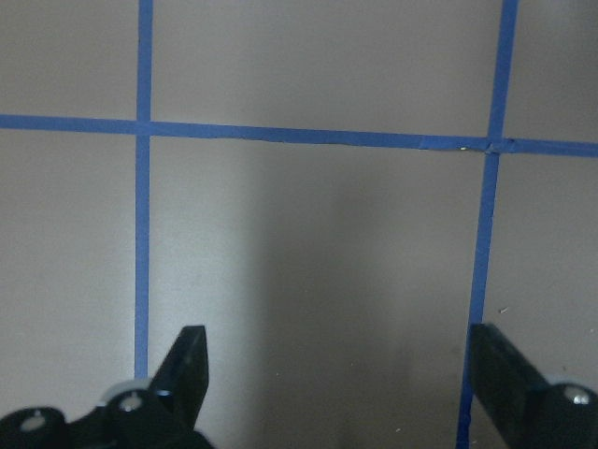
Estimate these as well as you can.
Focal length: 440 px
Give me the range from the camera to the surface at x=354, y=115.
302 mm.
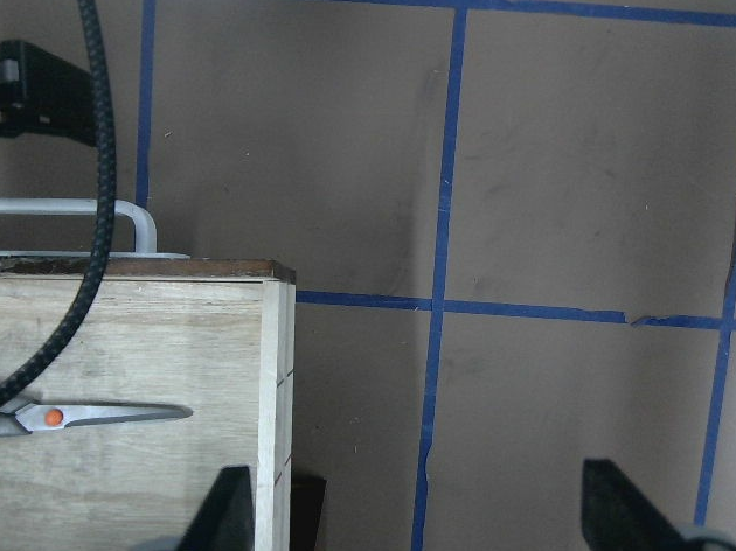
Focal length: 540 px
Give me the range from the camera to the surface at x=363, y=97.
428 mm.
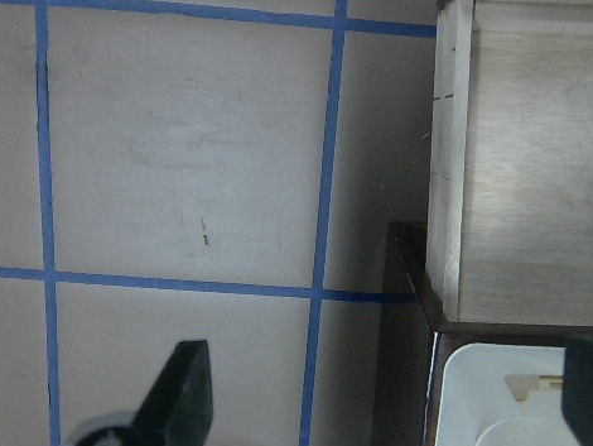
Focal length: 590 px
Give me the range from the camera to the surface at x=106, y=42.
488 mm.
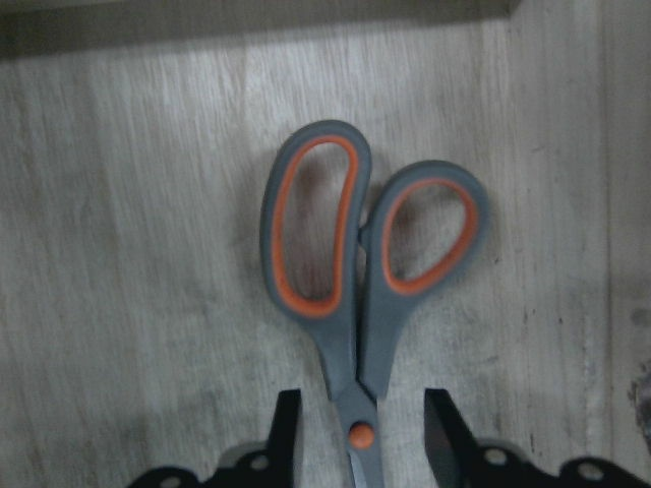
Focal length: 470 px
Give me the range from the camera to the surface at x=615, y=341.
157 mm.
